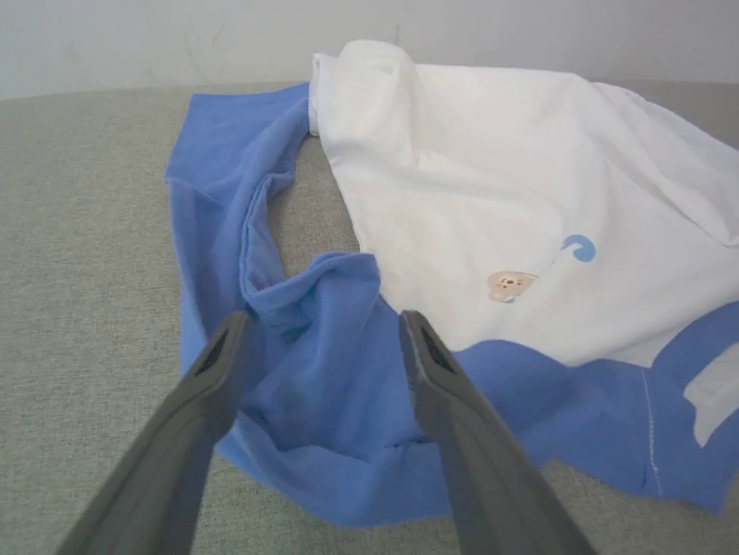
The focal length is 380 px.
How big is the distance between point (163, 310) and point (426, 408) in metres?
0.15

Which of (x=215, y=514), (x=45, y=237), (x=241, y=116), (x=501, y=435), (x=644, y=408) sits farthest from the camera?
(x=241, y=116)

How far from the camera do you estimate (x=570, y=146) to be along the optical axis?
0.27 m

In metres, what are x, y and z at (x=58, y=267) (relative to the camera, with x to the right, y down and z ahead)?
(-0.169, -0.005, 0.191)

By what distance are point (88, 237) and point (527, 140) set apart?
297 mm

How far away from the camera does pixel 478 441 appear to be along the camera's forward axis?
6.9 cm

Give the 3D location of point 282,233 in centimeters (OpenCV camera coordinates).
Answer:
(-5.0, -2.5, 21.3)

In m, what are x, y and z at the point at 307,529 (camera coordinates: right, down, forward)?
(-0.023, 0.092, 0.138)

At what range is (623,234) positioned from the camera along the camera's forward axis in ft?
0.74

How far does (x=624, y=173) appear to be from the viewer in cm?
26.3

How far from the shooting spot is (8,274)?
188 millimetres

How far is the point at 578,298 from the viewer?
0.618ft

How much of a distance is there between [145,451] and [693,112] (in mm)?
510

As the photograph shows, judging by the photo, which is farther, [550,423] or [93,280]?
[93,280]

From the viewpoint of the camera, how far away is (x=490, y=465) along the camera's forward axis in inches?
2.55

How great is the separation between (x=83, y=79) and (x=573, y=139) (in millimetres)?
580

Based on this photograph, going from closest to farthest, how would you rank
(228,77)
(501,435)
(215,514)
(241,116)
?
1. (501,435)
2. (215,514)
3. (241,116)
4. (228,77)

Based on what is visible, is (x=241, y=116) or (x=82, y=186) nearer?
(x=82, y=186)

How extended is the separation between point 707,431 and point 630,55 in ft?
2.04

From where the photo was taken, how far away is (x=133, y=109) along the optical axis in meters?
0.31

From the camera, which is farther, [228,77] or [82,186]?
[228,77]

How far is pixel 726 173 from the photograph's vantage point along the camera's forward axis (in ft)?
0.84

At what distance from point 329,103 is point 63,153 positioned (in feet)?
0.68
